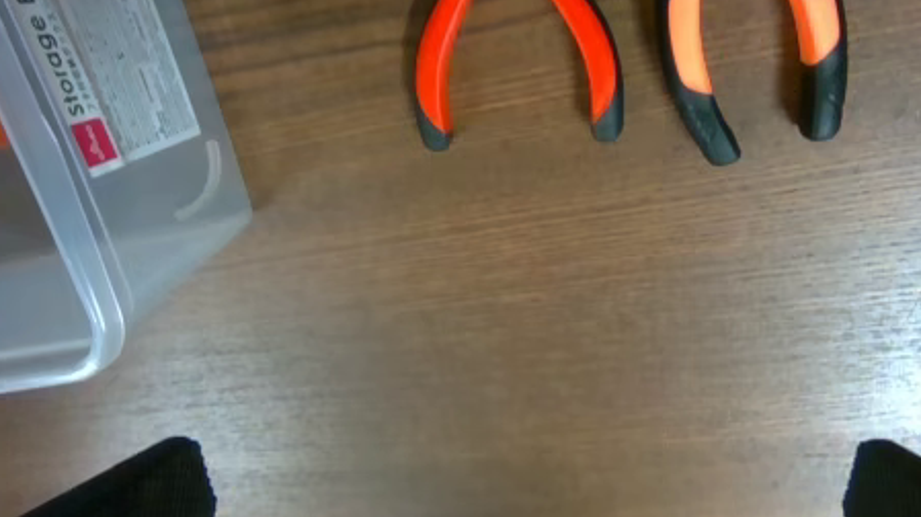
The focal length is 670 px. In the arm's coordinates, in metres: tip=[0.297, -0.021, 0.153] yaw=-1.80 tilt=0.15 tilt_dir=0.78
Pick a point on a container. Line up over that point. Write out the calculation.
Container: pixel (60, 183)
Going straight down, the gripper lands at: (584, 174)
Offset right in the picture ≈ -0.128 m
Offset up in the picture ≈ 0.019 m
Picture right, in the arm's axes = (cos(yaw), sin(yaw)) = (cos(-1.80), sin(-1.80)) = (-0.227, -0.974)
Picture up, in the arm's axes = (-sin(yaw), cos(yaw)) = (0.974, -0.227)
Move = offset right · picture right + offset up · picture up = -0.128 · (-0.227, -0.974) + 0.019 · (0.974, -0.227) = (0.048, 0.120) m
Target = tip + move = (0.297, -0.021) + (0.048, 0.120) = (0.345, 0.099) m
Length of the move = √(0.048² + 0.120²) = 0.129 m
Lined up already (within 0.02 m)? 0.129 ≥ 0.02, so no
